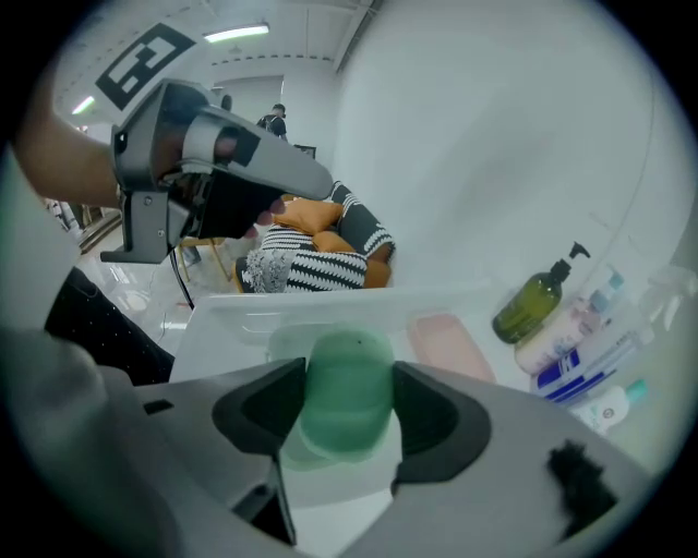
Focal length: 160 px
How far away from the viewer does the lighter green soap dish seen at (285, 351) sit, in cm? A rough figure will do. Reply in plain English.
In this image, the depth of the lighter green soap dish seen at (285, 351) is roughly 14 cm.
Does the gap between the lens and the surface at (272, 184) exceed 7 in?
No.
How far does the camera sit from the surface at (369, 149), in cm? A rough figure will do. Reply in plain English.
From the lens, the surface at (369, 149) is about 95 cm away.
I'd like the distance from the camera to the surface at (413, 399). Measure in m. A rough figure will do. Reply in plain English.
The camera is separated from the surface at (413, 399) by 0.06 m.
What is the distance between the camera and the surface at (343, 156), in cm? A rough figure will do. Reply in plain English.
The camera sees the surface at (343, 156) at a depth of 169 cm.
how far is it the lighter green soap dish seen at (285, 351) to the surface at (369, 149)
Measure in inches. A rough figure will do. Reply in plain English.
The direct distance between the lighter green soap dish seen at (285, 351) and the surface at (369, 149) works out to 50 in.
